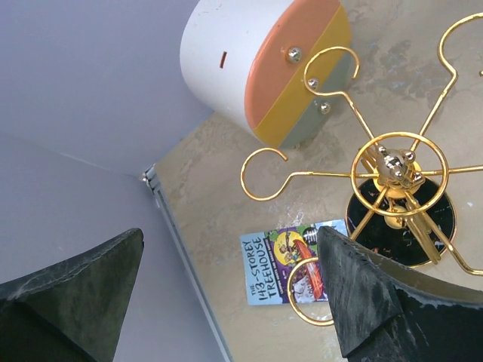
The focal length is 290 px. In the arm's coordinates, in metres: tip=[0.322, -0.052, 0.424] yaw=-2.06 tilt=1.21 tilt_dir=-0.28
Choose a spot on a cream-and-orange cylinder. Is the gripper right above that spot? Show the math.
Cream-and-orange cylinder: at (247, 49)
Where the gripper would land: (355, 266)
Gap right in the image ≈ -0.064 m
Gap up in the image ≈ 0.261 m
Image right, in the arm's axes = (cos(yaw), sin(yaw)) = (cos(-2.06), sin(-2.06)) = (-0.470, -0.883)
Image up, in the arm's axes = (-sin(yaw), cos(yaw)) = (0.883, -0.470)
Move = gap right · image right + gap up · image up = -0.064 · (-0.470, -0.883) + 0.261 · (0.883, -0.470) = (0.261, -0.066) m
New position = tip + move = (0.322, -0.052) + (0.261, -0.066) = (0.583, -0.118) m
Length of the move = √(0.261² + (-0.066)²) = 0.269 m
Lined up (within 0.02 m)? 0.269 ≥ 0.02, so no
